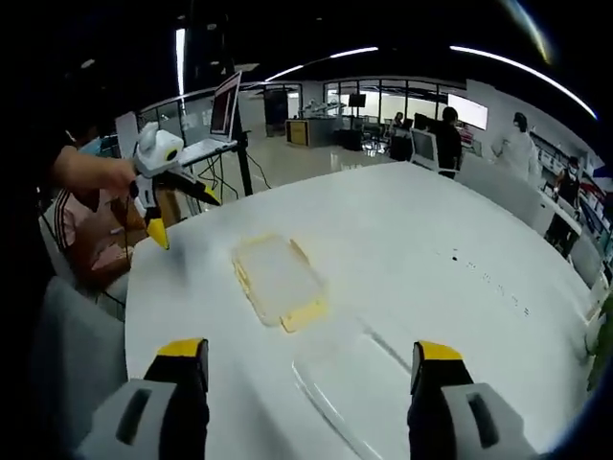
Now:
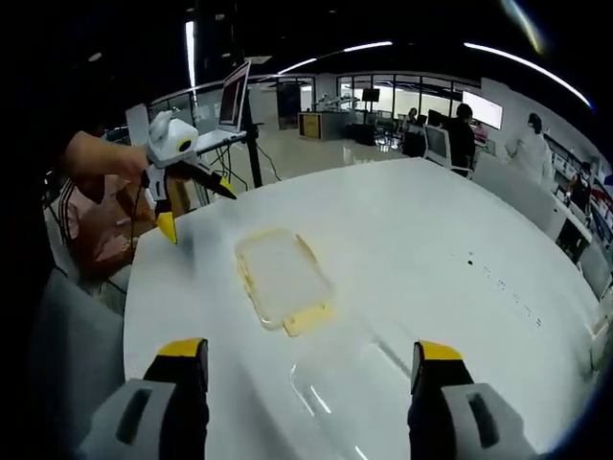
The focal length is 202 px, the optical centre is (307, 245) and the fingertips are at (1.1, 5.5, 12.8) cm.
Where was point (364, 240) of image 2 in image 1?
[354, 242]
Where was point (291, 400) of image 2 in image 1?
[293, 394]
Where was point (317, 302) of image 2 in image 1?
[311, 299]
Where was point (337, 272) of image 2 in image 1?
[329, 272]
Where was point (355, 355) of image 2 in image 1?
[350, 347]
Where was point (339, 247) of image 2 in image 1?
[331, 249]
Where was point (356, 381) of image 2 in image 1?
[353, 373]
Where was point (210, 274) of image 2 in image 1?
[206, 278]
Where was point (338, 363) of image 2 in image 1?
[335, 356]
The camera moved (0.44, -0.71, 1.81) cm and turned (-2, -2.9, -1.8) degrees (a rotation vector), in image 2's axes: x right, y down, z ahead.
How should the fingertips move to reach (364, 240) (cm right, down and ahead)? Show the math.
In image 1: (354, 242)
Lens distortion: small
Without the rotation = (354, 242) rotated by (2, 2.9, 1.8) degrees = (365, 237)
Parallax in y = 237 - 240 = -3 px, too small to triangulate
Estimated depth ≈ 35.0 cm
Right of the camera ≈ 10.2 cm
Down from the camera ≈ -1.0 cm
Offset = (right, down, depth) - fingertips = (10.2, -1.0, 35.0) - (1.1, 5.5, 12.8) = (9.1, -6.5, 22.2) cm
Between the fingers? no
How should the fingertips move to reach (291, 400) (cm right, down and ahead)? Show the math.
In image 1: (293, 394)
Lens distortion: too large to triangulate
Estimated depth ≈ 16.1 cm
Right of the camera ≈ -1.6 cm
Down from the camera ≈ 15.7 cm
Offset = (right, down, depth) - fingertips = (-1.6, 15.7, 16.1) - (1.1, 5.5, 12.8) = (-2.7, 10.2, 3.3) cm
Between the fingers? no
